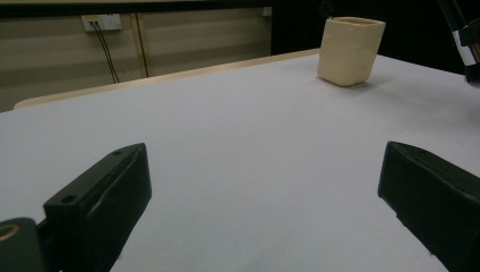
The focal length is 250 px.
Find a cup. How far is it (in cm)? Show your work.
Position in the image: (352, 34)
Opposite edges: (322, 45), (375, 56)
Size in pixels = sqrt((375 - 322)^2 + (56 - 45)^2) = 54 px
Actual size: about 9.6 cm
Depth = focal length * actual size / size in pixels = 250 * 9.6 / 54 = 44.4 cm
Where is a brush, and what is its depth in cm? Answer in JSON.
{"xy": [465, 31], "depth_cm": 30.4}
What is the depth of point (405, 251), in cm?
18.4
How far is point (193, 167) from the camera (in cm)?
25.9
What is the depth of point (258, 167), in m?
0.262
